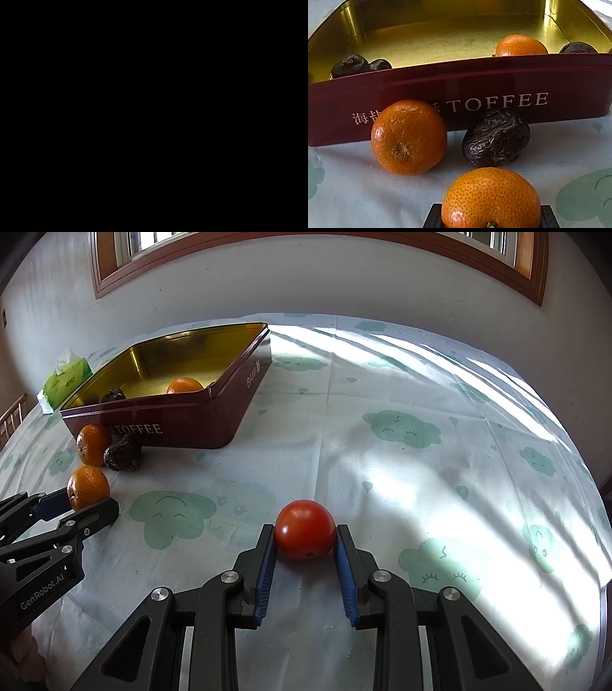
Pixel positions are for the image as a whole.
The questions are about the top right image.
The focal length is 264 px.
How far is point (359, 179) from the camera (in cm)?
14.4
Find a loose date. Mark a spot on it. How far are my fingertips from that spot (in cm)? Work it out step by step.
Where the fingertips would meet: pixel (489, 211), depth ~ 13.1 cm
Loose date: pixel (495, 137), depth ~ 12.9 cm
Forward = object depth - fingertip depth = 12.9 - 13.1 = -0.2 cm
Right of the fingertips ~ 0.3 cm
Down from the fingertips ~ -3.7 cm
Straight-line distance = sqrt(forward**2 + right**2 + down**2) = sqrt((-0.2)**2 + 0.3**2 + (-3.7)**2) = 3.7 cm
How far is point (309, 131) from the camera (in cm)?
15.0
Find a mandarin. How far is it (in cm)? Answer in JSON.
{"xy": [491, 212], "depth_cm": 9.6}
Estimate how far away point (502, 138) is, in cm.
13.0
